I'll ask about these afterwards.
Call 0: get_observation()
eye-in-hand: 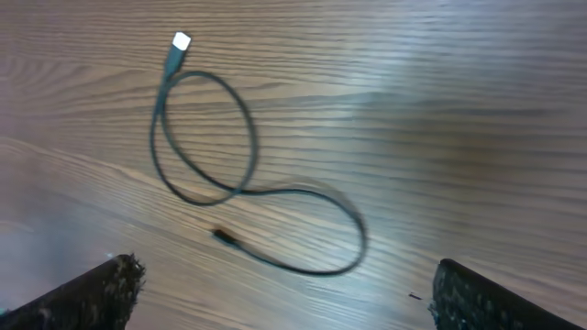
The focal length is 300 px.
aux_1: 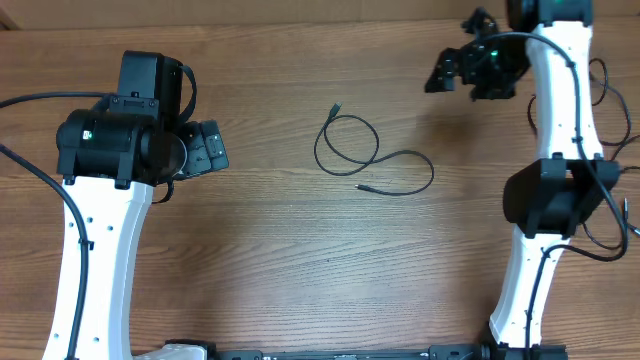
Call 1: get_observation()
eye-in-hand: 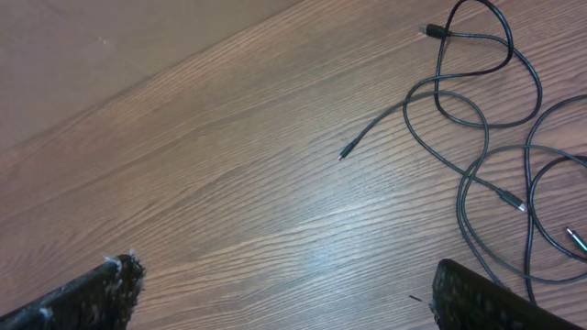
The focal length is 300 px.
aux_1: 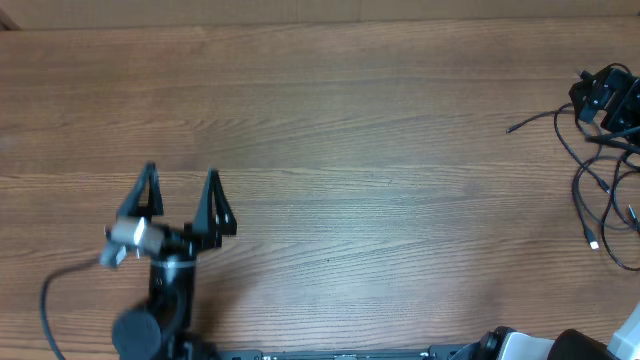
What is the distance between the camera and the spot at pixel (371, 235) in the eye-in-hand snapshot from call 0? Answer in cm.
About 26.2 cm.
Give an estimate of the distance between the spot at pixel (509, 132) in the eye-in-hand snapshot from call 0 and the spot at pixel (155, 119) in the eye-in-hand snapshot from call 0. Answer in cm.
roughly 32.6 cm
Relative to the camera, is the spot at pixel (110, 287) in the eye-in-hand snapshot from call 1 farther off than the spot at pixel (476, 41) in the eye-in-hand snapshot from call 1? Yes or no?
No
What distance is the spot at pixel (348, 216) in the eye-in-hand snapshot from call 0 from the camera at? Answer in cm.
Roughly 26.6 cm from the viewpoint.
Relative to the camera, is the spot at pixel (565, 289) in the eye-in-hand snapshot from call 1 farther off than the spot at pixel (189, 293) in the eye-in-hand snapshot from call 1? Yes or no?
No
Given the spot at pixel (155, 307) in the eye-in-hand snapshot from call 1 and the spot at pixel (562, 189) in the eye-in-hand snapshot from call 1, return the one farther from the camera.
The spot at pixel (155, 307) in the eye-in-hand snapshot from call 1 is deeper.
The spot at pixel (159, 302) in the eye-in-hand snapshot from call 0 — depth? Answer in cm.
It's roughly 42.1 cm from the lens.
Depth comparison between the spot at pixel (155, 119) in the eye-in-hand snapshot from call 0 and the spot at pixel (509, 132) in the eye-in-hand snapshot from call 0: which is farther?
The more distant is the spot at pixel (155, 119) in the eye-in-hand snapshot from call 0.
